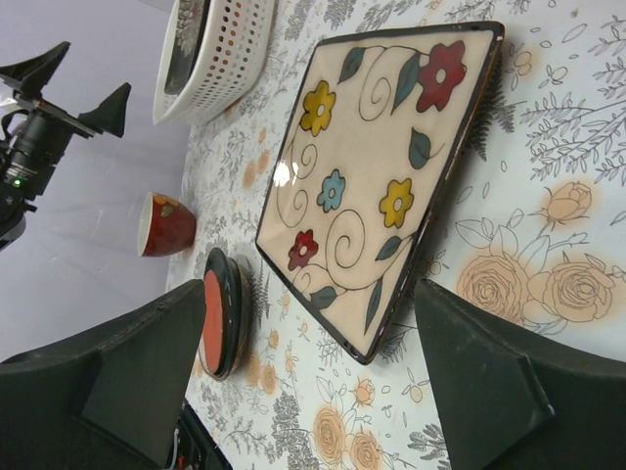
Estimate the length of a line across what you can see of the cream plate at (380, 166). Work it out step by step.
Real size ≈ 21.2 cm
Edge pixels: (308, 310), (414, 29)
Size in the image = √((414 - 308)² + (310 - 29)²) = 300 px
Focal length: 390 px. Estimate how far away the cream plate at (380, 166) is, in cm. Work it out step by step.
Depth = focal length · real size / size in the image = 390 · 21.2 / 300 = 27.6 cm
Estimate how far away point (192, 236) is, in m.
0.669
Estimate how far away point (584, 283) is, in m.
0.162
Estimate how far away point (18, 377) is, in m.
0.055
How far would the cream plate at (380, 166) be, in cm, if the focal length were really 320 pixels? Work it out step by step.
Depth = focal length · real size / size in the image = 320 · 21.2 / 300 = 22.6 cm
